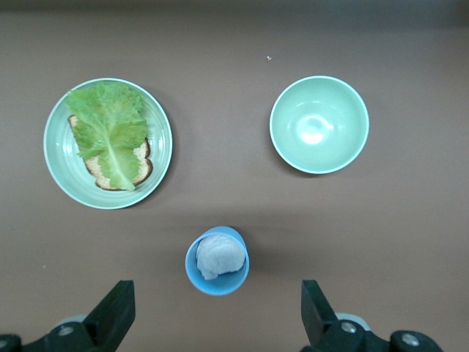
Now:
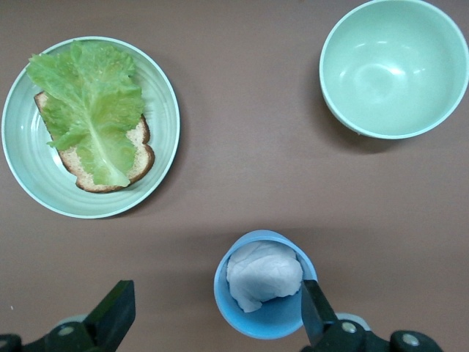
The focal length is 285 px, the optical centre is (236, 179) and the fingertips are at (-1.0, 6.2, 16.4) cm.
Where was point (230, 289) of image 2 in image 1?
[197, 264]
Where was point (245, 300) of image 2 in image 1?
[206, 272]
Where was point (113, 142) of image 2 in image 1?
[124, 157]
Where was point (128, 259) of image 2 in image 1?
[130, 239]
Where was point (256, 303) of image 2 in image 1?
[214, 274]
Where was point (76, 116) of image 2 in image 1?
[98, 136]
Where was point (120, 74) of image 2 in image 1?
[132, 109]
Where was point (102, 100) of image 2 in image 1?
[118, 127]
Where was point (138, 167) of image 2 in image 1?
[141, 175]
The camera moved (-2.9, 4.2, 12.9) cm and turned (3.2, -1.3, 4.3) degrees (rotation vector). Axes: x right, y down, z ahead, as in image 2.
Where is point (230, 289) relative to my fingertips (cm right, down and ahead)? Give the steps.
Match in image 1: (197, 264)
Lens distortion: small
Corrected for the turn = (197, 264) rotated by (-3.2, 1.3, -4.3) degrees = (210, 284)
Parallax in x = 210 - 230 = -20 px
Pixels from centre = 210 - 236 = -26 px
Depth = (focal length × move right - pixels from centre × move ahead) / parallax = (285 × (-2.9) - (-26) × 12.9) / (-20) = (-826.5 - (-335.4)) / (-20) = -491.1 / (-20) = 24.6 cm
Right of the camera = (x - centre x) × depth / focal length = (230 - 236) × 24.6 / 285 = -0.5 cm
Down from the camera = (y - centre y) × depth / focal length = (289 - 179) × 24.6 / 285 = 9.5 cm
From the fingertips = (right, down, depth) - fingertips = (-0.5, 9.5, 24.6) - (-1.0, 6.2, 16.4) = (0.5, 3.3, 8.2) cm
Would the fingertips close on that exact spot? no
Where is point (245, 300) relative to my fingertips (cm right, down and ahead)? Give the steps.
Match in image 1: (206, 272)
Lens distortion: small
Corrected for the turn = (206, 272) rotated by (-3.2, 1.3, -4.3) degrees = (220, 292)
Parallax in x = 220 - 245 = -25 px
Pixels from centre = 220 - 236 = -16 px
Depth = (focal length × move right - pixels from centre × move ahead) / parallax = (285 × (-2.9) - (-16) × 12.9) / (-25) = (-826.5 - (-206.4)) / (-25) = -620.1 / (-25) = 24.8 cm
Right of the camera = (x - centre x) × depth / focal length = (245 - 236) × 24.8 / 285 = 0.8 cm
Down from the camera = (y - centre y) × depth / focal length = (300 - 179) × 24.8 / 285 = 10.5 cm
From the fingertips = (right, down, depth) - fingertips = (0.8, 10.5, 24.8) - (-1.0, 6.2, 16.4) = (1.8, 4.3, 8.4) cm
Would the fingertips close on that exact spot? no
